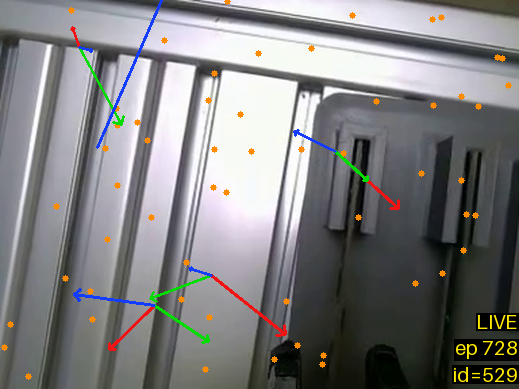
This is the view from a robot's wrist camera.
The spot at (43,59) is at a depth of 20.7 cm.
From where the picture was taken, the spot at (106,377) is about 20.1 cm away.
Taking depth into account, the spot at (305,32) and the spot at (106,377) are 15.1 cm apart.
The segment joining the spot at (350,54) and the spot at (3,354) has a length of 17.3 cm.
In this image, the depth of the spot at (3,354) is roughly 20.3 cm.
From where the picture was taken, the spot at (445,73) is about 19.5 cm away.
